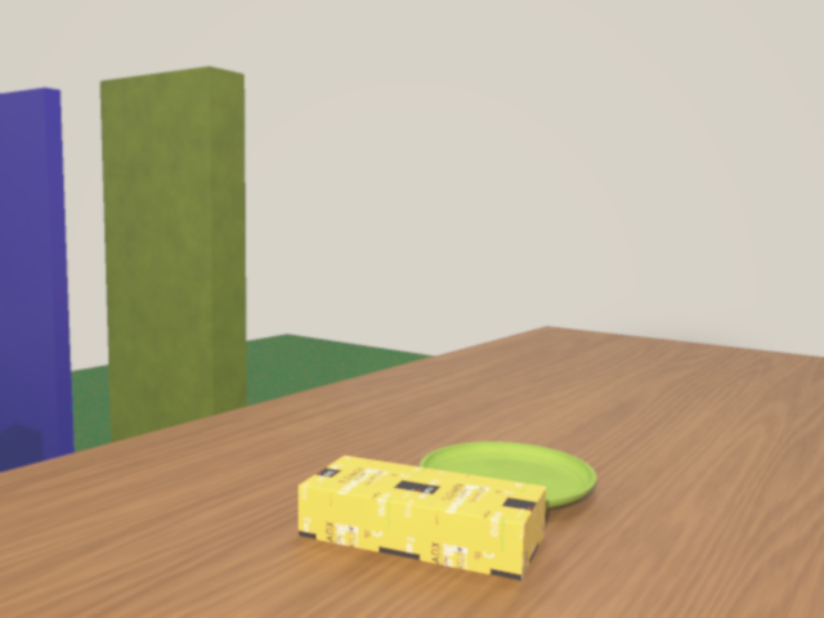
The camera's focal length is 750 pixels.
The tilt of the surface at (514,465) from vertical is 89 degrees.
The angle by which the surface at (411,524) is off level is 90 degrees.
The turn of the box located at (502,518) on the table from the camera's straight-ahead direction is 69 degrees.
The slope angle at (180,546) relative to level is 0 degrees.
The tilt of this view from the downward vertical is 83 degrees.
